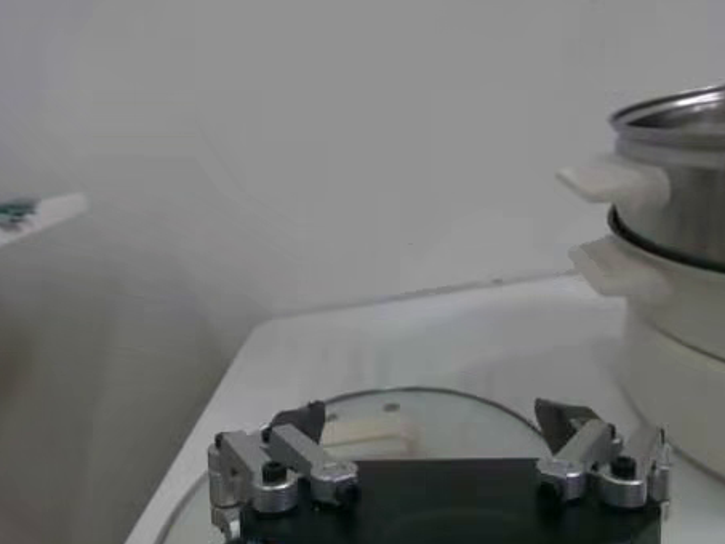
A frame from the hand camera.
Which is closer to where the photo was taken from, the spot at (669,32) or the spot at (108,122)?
the spot at (669,32)
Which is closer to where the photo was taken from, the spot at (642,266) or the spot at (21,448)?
the spot at (642,266)
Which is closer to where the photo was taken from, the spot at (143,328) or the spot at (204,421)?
the spot at (204,421)
